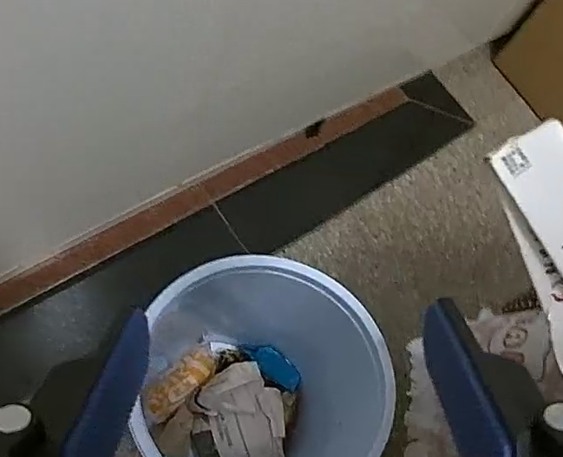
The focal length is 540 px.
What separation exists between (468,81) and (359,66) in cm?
48.0

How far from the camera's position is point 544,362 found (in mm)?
326

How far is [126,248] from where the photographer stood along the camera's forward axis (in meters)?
0.745

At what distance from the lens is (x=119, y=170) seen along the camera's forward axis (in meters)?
0.567

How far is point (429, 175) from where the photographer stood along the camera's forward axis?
0.961 m

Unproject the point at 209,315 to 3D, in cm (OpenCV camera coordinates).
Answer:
(-8.2, 10.0, 60.1)

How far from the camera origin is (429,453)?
513 mm

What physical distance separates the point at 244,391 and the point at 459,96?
0.787m

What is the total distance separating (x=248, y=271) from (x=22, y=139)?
0.794ft

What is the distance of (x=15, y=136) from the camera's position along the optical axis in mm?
392

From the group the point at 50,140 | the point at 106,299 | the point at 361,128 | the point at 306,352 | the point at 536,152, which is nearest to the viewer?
the point at 536,152

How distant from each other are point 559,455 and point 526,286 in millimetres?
957

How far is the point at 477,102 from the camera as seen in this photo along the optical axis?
1.091 m

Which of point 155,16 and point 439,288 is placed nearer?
point 155,16

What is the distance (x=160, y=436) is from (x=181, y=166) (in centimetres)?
34.6

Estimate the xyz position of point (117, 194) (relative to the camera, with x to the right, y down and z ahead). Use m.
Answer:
(-0.196, -0.038, 0.618)

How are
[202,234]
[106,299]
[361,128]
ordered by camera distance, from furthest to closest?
[361,128] > [202,234] > [106,299]

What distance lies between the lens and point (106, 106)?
44.4 cm

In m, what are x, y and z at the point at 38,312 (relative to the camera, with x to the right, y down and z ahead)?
(-0.331, 0.120, 0.672)

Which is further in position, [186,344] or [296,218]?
[296,218]

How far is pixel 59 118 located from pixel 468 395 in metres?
0.411

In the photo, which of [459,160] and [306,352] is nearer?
[306,352]

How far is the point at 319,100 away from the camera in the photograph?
30.38 inches
